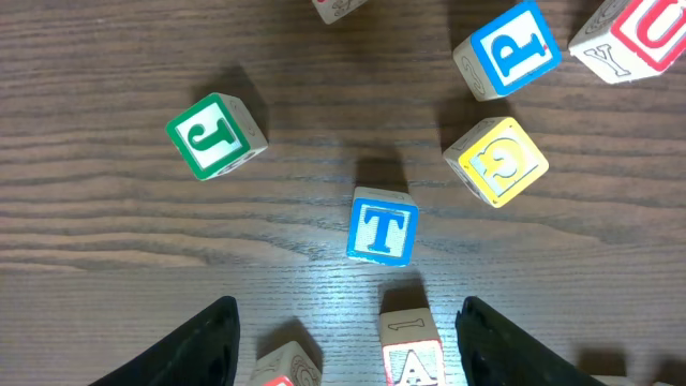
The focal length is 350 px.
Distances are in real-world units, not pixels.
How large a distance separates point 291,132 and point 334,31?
0.055 meters

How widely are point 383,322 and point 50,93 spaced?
219 mm

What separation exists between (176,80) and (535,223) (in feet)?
0.676

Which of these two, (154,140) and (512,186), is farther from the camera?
(154,140)

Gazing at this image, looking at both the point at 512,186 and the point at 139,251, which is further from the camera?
the point at 139,251

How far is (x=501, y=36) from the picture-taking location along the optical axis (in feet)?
0.470

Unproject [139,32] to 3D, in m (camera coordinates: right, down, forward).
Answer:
(-0.107, -0.083, 0.179)

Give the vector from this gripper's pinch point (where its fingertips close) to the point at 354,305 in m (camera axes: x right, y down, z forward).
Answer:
(0.006, 0.031, 0.106)

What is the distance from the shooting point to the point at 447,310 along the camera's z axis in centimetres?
19.9

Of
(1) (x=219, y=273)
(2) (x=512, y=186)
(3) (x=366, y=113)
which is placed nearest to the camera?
(2) (x=512, y=186)

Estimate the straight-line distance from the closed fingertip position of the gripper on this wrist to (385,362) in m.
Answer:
0.096

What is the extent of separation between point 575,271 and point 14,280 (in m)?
0.327

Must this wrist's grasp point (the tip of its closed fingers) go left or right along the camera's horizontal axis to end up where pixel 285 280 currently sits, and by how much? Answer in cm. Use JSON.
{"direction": "left", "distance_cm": 3.3}

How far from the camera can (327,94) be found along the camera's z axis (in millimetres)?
180

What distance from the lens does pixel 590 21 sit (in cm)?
16.1

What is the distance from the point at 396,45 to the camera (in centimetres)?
17.4

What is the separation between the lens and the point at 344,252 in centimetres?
19.5

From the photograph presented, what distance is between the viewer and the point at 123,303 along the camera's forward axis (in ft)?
0.681

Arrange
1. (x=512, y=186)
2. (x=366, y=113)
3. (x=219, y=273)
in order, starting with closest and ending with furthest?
(x=512, y=186), (x=366, y=113), (x=219, y=273)

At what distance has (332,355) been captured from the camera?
8.16 inches

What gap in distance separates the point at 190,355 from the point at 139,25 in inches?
6.97

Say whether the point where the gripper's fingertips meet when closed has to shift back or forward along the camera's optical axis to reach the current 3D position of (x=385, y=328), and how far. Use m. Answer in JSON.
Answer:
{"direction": "forward", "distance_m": 0.089}

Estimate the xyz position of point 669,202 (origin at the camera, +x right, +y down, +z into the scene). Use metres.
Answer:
(0.171, 0.004, 0.182)

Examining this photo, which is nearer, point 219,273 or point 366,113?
point 366,113

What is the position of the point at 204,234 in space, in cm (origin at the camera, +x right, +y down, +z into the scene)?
(-8.0, 2.3, 19.7)

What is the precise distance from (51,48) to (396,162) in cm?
19.1

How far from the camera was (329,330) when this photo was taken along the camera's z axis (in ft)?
0.671
